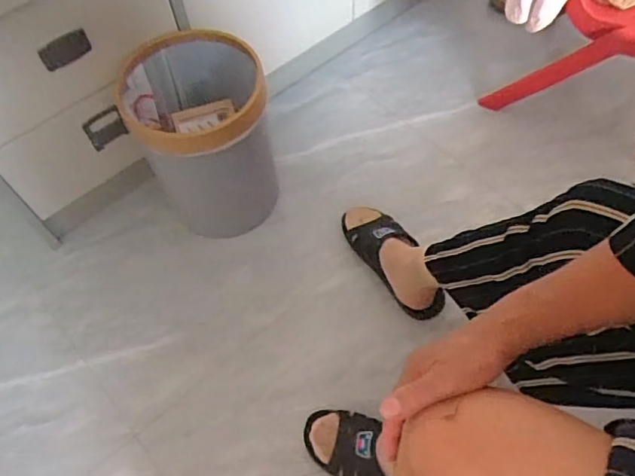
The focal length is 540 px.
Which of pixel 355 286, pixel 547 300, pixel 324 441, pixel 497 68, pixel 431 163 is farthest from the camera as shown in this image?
pixel 497 68

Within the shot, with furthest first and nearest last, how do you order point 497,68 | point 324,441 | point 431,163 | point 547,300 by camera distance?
point 497,68 > point 431,163 > point 324,441 > point 547,300

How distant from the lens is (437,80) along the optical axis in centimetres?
122.5

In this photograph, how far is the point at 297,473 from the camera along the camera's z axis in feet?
2.710

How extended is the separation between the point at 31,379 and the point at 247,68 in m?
0.639

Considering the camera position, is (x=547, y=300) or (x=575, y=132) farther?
(x=575, y=132)

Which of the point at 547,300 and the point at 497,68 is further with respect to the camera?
the point at 497,68

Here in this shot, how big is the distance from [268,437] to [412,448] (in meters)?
0.507

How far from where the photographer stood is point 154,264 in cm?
100.7

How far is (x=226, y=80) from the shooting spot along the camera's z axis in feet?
3.114

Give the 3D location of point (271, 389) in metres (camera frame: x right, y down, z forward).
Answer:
(-0.075, 0.247, 0.879)

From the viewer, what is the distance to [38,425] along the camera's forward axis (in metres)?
0.862

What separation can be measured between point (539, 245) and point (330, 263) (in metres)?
0.458

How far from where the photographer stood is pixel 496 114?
1.141 metres

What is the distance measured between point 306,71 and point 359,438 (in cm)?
79.7

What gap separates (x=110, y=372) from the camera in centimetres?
90.6

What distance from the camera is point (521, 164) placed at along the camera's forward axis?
3.538 feet

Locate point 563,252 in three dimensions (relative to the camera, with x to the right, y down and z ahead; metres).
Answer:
(0.263, 0.016, 0.575)

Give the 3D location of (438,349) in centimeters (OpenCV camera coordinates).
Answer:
(9.3, 8.5, 41.3)

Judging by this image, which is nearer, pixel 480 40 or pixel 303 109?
pixel 303 109

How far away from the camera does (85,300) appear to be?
3.193 ft

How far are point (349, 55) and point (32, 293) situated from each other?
84.2 cm

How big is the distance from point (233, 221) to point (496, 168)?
53.2 centimetres
